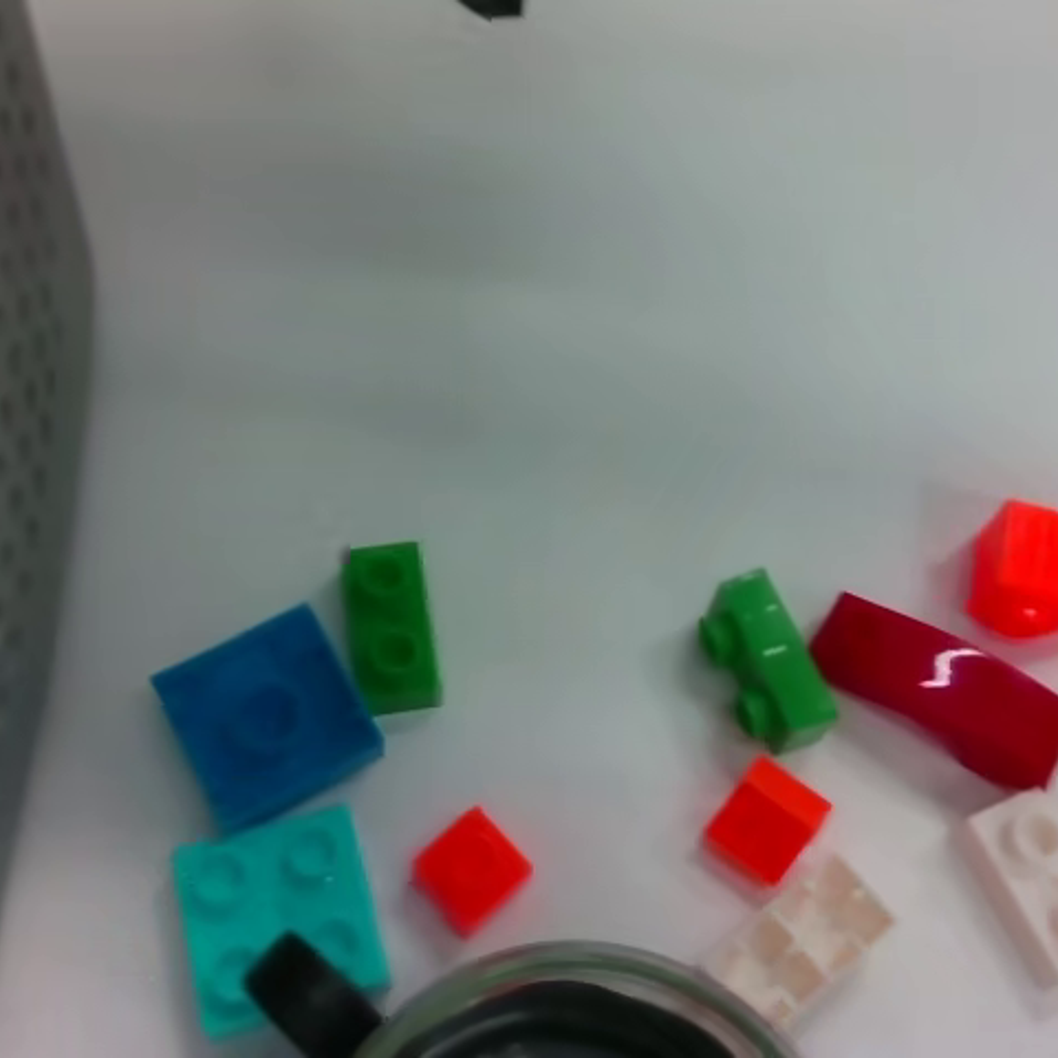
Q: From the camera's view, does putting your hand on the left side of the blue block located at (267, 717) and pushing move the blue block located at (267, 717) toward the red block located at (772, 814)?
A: Yes
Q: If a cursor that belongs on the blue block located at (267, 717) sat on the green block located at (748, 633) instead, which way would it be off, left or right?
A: Right
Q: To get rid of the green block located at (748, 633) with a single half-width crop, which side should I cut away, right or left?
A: Right
